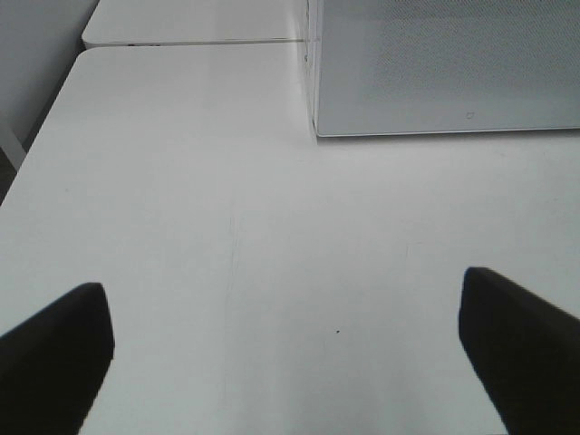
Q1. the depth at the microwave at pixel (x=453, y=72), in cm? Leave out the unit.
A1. 47.2

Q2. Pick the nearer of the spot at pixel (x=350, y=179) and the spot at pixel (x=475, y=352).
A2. spot at pixel (x=475, y=352)

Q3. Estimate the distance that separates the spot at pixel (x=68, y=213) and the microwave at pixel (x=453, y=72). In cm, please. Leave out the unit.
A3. 43.2

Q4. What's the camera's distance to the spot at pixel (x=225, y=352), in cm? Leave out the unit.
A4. 37.3

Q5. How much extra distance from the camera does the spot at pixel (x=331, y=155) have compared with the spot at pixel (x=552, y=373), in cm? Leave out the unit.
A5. 44.3

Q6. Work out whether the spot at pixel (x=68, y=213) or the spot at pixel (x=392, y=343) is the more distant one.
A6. spot at pixel (x=68, y=213)

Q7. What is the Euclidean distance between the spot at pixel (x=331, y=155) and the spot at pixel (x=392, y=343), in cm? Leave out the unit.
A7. 23.3

